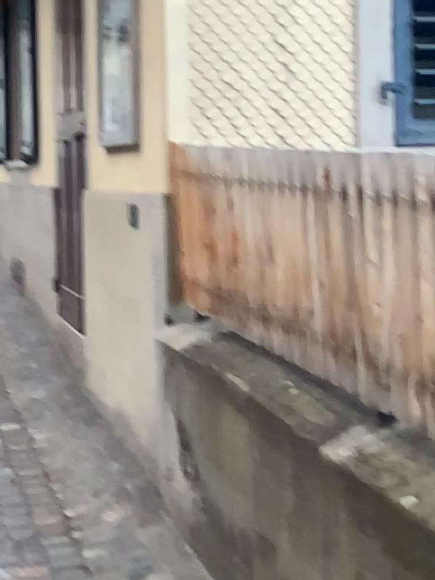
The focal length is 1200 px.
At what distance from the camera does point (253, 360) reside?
3.28 meters

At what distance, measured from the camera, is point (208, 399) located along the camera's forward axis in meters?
3.42

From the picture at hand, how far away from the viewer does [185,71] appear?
4021 mm

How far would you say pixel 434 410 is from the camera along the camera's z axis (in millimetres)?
2298

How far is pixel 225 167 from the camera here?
317 centimetres

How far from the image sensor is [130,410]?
15.3ft

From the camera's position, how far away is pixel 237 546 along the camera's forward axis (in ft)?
10.8

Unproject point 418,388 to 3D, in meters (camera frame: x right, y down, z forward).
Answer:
(0.39, 0.19, 2.34)

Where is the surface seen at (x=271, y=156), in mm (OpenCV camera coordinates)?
(133, -331, 2953)

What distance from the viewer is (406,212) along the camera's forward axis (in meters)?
2.32

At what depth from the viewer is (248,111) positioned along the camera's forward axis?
4069 mm
